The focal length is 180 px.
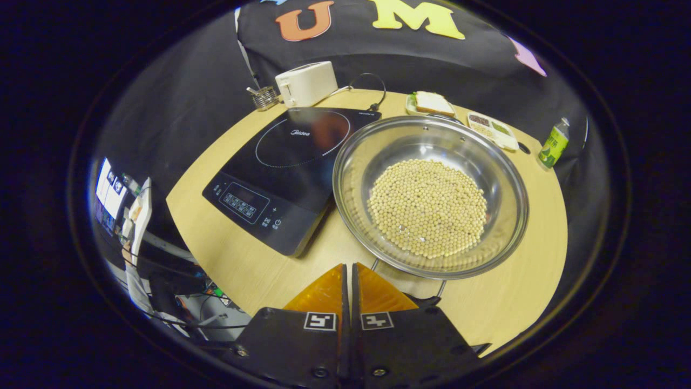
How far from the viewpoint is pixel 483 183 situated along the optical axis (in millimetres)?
229

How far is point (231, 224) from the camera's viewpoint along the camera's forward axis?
0.263m

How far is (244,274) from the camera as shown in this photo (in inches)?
8.23

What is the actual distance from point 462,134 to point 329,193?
257 millimetres

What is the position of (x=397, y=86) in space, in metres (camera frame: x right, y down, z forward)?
(0.206, -0.515, 0.541)

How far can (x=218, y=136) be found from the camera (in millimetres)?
657

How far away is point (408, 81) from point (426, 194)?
59.4cm

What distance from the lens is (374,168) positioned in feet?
0.881

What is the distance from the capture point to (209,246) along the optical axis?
0.240 meters

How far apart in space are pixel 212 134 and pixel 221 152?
44.3 centimetres

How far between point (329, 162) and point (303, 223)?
0.113 meters

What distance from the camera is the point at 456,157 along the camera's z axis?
10.24 inches

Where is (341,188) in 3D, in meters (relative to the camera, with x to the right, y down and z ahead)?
(-0.007, -0.015, 0.213)

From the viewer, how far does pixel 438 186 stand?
0.247m

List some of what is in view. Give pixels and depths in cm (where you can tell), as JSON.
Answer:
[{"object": "white toaster", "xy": [306, 84], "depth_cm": 40.6}, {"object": "black induction cooktop", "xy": [286, 162], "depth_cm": 26.3}, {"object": "steel pot", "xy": [475, 162], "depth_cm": 24.1}, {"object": "wooden table", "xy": [242, 259], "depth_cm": 22.5}, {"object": "green bottle", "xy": [553, 147]}, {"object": "small wire holder", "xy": [264, 98]}]

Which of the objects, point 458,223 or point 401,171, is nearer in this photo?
point 458,223

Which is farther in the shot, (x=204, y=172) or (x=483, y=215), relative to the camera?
(x=204, y=172)

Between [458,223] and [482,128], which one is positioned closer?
[458,223]
